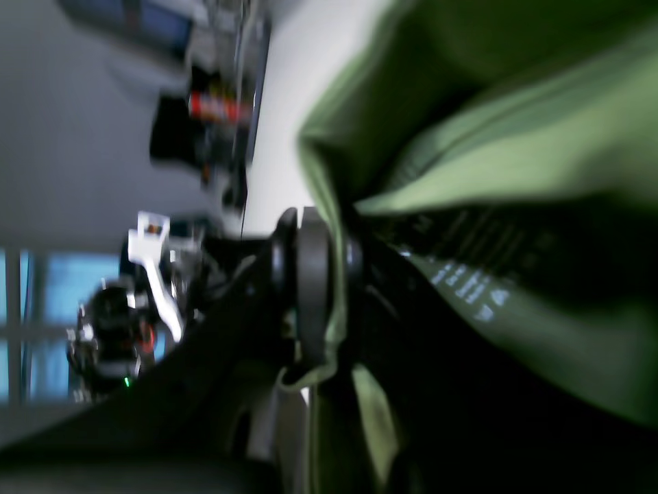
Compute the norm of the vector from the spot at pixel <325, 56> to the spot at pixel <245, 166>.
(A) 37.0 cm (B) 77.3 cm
A
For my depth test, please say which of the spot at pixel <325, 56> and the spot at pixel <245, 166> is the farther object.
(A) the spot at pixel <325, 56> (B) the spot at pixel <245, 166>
B
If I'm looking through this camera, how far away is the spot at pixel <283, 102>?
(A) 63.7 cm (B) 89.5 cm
A
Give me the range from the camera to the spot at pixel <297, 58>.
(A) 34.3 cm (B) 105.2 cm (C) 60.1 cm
C
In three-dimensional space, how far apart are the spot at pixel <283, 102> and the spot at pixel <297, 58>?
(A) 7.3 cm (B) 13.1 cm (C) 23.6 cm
A
